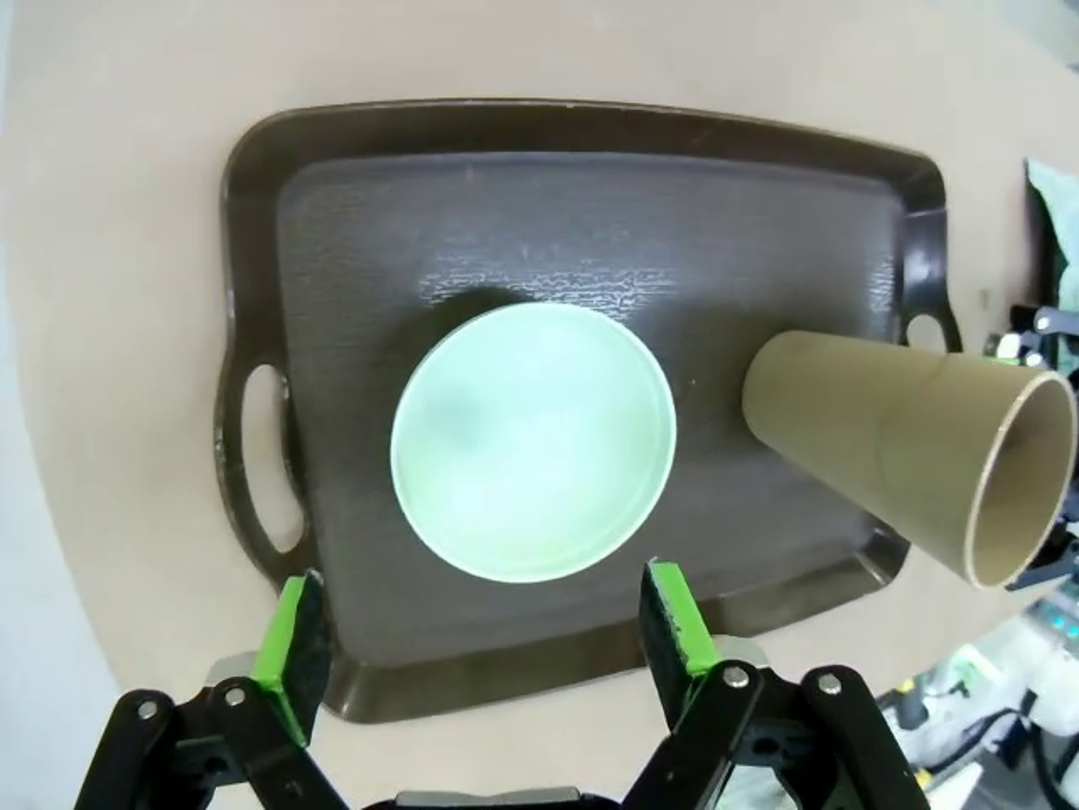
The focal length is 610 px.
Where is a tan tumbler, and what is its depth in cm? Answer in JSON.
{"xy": [953, 446], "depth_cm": 17.9}
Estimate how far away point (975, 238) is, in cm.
35.4
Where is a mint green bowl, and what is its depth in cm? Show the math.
Pixel: (533, 437)
Endpoints: (391, 442), (675, 442)
Apparent size = 675 - 391 = 284 px
True size ≈ 11.3 cm
Depth = focal length × true size / apparent size = 610 × 11.3 / 284 = 24.3 cm
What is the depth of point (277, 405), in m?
0.254
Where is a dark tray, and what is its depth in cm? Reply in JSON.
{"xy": [383, 223], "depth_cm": 24.8}
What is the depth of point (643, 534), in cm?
32.4
